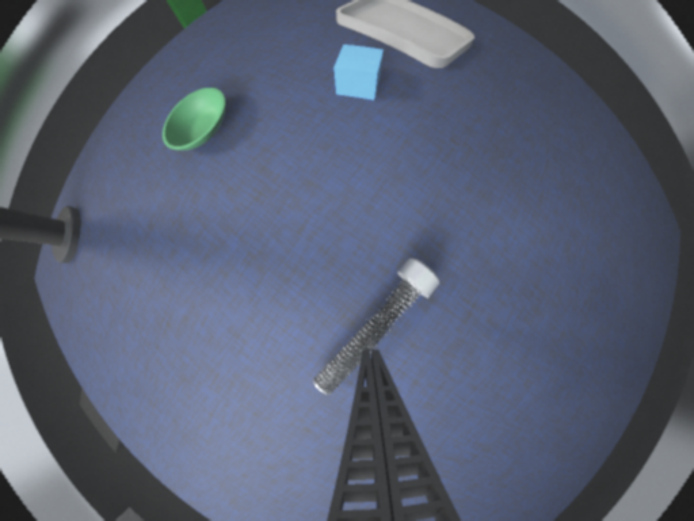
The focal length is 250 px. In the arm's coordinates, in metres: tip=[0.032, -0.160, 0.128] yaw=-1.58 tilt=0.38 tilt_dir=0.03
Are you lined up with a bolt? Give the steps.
Bolt: pixel (374, 329)
Where the gripper would land: (364, 331)
Error right in the picture ≈ 0.008 m
Error up in the picture ≈ 0.002 m
Picture right, in the arm's axes = (cos(yaw), sin(yaw)) = (cos(-1.58), sin(-1.58)) = (-0.009, -1.000)
Picture up, in the arm's axes = (-sin(yaw), cos(yaw)) = (1.000, -0.009)
Move = error right × picture right + error up × picture up = 0.008 × (-0.009, -1.000) + 0.002 × (1.000, -0.009) = (0.002, -0.008) m
New position = tip + move = (0.032, -0.160) + (0.002, -0.008) = (0.034, -0.168) m
Length of the move = √(0.002² + (-0.008)²) = 0.008 m
Lined up (within 0.02 m)? 0.008 < 0.02, so yes
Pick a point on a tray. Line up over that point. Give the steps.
Tray: pixel (408, 27)
Where the gripper would land: (364, 331)
Error right in the picture ≈ 0.078 m
Error up in the picture ≈ 0.370 m
Picture right, in the arm's axes = (cos(yaw), sin(yaw)) = (cos(-1.58), sin(-1.58)) = (-0.009, -1.000)
Picture up, in the arm's axes = (-sin(yaw), cos(yaw)) = (1.000, -0.009)
Move = error right × picture right + error up × picture up = 0.078 × (-0.009, -1.000) + 0.370 × (1.000, -0.009) = (0.369, -0.081) m
New position = tip + move = (0.032, -0.160) + (0.369, -0.081) = (0.401, -0.241) m
Length of the move = √(0.369² + (-0.081)²) = 0.378 m
Lined up to begin with (within 0.02 m)? 0.378 ≥ 0.02, so no
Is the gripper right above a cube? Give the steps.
Cube: pixel (358, 71)
Where the gripper would land: (364, 331)
Error right in the picture ≈ 0.003 m
Error up in the picture ≈ 0.225 m
Picture right, in the arm's axes = (cos(yaw), sin(yaw)) = (cos(-1.58), sin(-1.58)) = (-0.009, -1.000)
Picture up, in the arm's axes = (-sin(yaw), cos(yaw)) = (1.000, -0.009)
Move = error right × picture right + error up × picture up = 0.003 × (-0.009, -1.000) + 0.225 × (1.000, -0.009) = (0.225, -0.005) m
New position = tip + move = (0.032, -0.160) + (0.225, -0.005) = (0.257, -0.165) m
Length of the move = √(0.225² + (-0.005)²) = 0.225 m
Lined up (within 0.02 m)? 0.225 ≥ 0.02, so no
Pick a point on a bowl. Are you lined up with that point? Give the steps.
Bowl: pixel (194, 120)
Where the gripper would land: (364, 331)
Error right in the picture ≈ -0.186 m
Error up in the picture ≈ 0.222 m
Picture right, in the arm's axes = (cos(yaw), sin(yaw)) = (cos(-1.58), sin(-1.58)) = (-0.009, -1.000)
Picture up, in the arm's axes = (-sin(yaw), cos(yaw)) = (1.000, -0.009)
Move = error right × picture right + error up × picture up = -0.186 × (-0.009, -1.000) + 0.222 × (1.000, -0.009) = (0.224, 0.184) m
New position = tip + move = (0.032, -0.160) + (0.224, 0.184) = (0.256, 0.024) m
Length of the move = √(0.224² + 0.184²) = 0.290 m
Lined up (within 0.02 m)? 0.290 ≥ 0.02, so no
